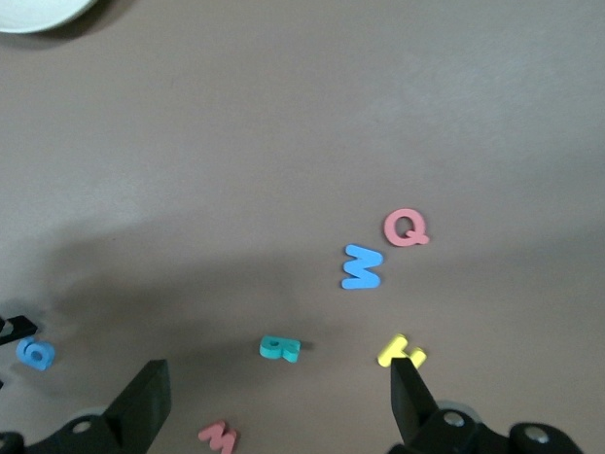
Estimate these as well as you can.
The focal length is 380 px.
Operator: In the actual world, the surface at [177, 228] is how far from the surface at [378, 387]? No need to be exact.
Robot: That's roughly 231 mm.
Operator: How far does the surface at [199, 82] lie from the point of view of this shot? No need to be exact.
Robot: Maybe 324 mm.
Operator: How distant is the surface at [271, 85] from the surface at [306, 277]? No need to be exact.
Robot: My estimate is 168 mm.
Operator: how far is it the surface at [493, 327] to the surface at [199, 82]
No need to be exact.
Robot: My estimate is 330 mm.
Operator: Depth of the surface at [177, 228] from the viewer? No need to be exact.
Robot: Somewhere near 339 mm.
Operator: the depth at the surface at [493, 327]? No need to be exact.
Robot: Close to 321 mm.
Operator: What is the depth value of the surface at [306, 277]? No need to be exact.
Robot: About 332 mm.
